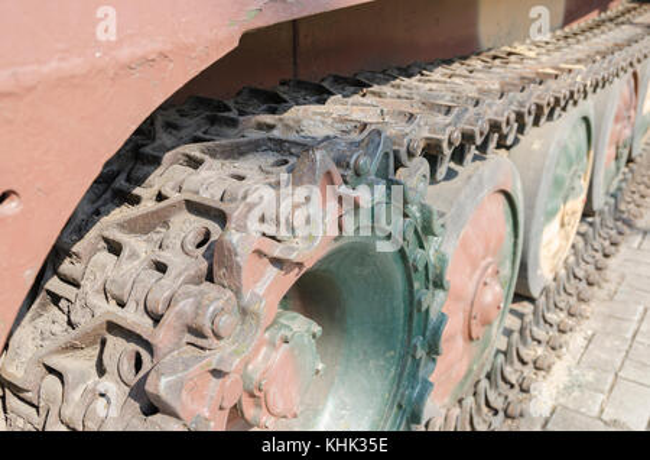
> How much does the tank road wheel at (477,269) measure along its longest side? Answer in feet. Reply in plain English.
close to 2.1 feet
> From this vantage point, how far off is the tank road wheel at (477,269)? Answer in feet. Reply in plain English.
Depth: 8.3 feet.
